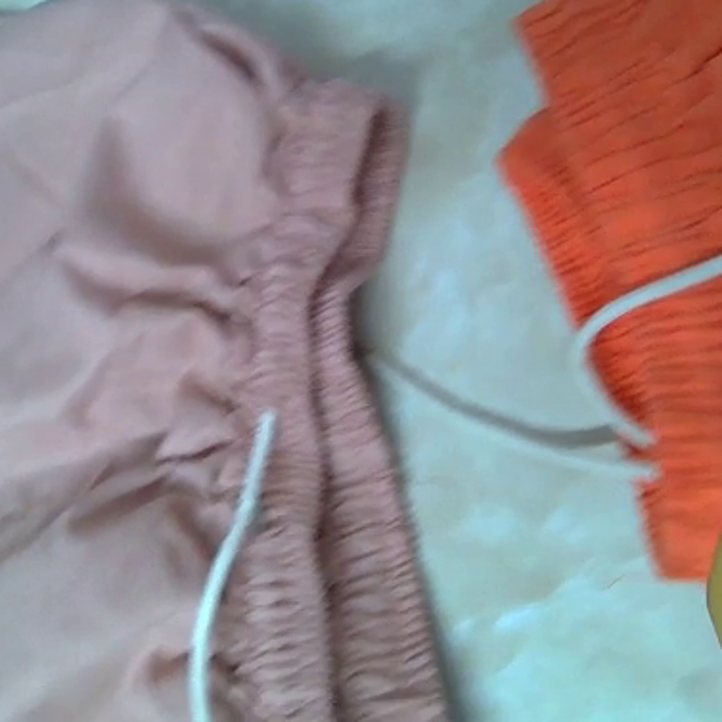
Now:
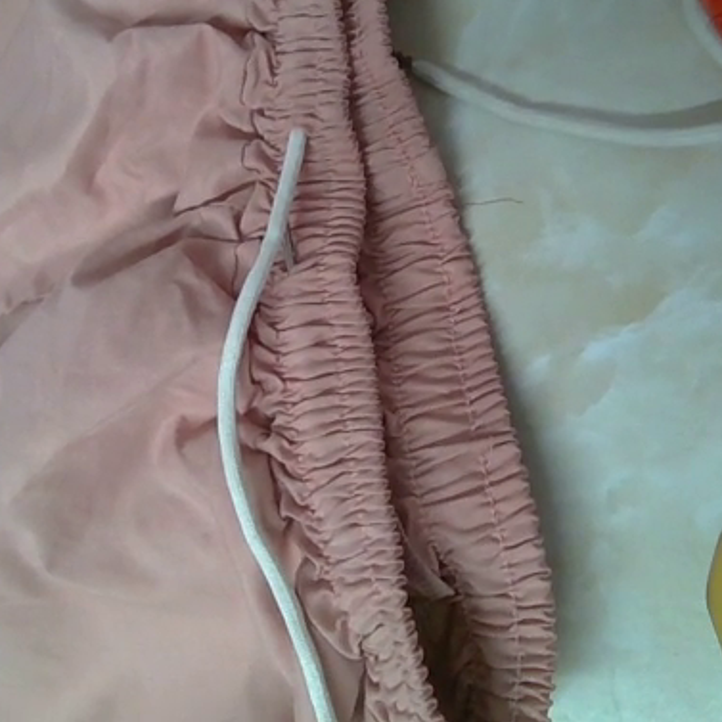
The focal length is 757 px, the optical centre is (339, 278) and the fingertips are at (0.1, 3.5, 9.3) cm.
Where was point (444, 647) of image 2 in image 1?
out of view
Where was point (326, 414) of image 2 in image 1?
[285, 668]
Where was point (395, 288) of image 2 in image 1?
[345, 550]
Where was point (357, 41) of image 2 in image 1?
[322, 345]
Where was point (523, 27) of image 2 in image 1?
[457, 340]
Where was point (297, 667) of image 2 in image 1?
out of view
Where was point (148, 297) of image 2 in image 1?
[133, 549]
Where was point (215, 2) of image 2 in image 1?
[203, 287]
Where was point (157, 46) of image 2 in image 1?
[150, 313]
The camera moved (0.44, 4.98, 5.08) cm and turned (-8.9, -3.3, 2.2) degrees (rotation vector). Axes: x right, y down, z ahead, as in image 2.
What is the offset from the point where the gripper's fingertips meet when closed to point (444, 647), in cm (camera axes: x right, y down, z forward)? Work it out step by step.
In image 1: out of view, so can't triangulate
Depth ≈ 20.7 cm
Right of the camera = (x − centre x) × depth / focal length = (444 − 339) × 20.7 / 757 = 2.9 cm
Down from the camera = (y − centre y) × depth / focal length = (647 − 278) × 20.7 / 757 = 10.1 cm
Offset = (right, down, depth) − fingertips = (2.9, 10.1, 20.7) − (0.1, 3.5, 9.3) = (2.8, 6.6, 11.4) cm
Between the fingers? no
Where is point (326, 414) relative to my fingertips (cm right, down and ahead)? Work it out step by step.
In image 1: (285, 668)
Lens distortion: small
With the camera's turn undone = (285, 668) rotated by (8.9, 3.3, -2.2) degrees = (343, 529)
Disparity in y = 529 − 414 = 115 px
Pixels from centre = 529 − 278 = 251 px
Depth = (focal length × move down − pixels from centre × move ahead) / disparity = (757 × 4.98 − 251 × 5.08) / 115 = (3769.86 − 1275.08) / 115 = 2494.78 / 115 = 21.7 cm
Right of the camera = (x − centre x) × depth / focal length = (326 − 339) × 21.7 / 757 = -0.4 cm
Down from the camera = (y − centre y) × depth / focal length = (414 − 278) × 21.7 / 757 = 3.9 cm
Offset = (right, down, depth) − fingertips = (-0.4, 3.9, 21.7) − (0.1, 3.5, 9.3) = (-0.5, 0.4, 12.4) cm
Between the fingers? no
